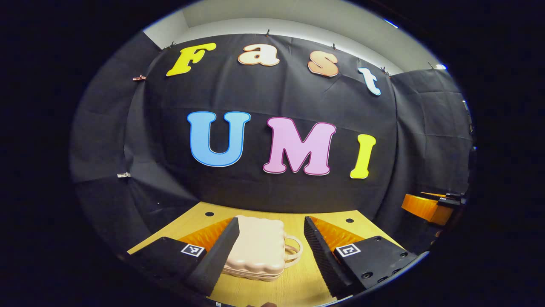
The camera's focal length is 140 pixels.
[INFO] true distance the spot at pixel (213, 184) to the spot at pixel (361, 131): 94.7 centimeters
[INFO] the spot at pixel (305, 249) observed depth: 45.9 centimeters
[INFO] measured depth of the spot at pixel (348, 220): 67.4 centimeters
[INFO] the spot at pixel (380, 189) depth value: 72.8 centimeters
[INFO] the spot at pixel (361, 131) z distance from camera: 67.0 centimeters
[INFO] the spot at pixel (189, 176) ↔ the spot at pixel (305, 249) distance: 77.6 centimeters
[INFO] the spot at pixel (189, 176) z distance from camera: 71.5 centimeters
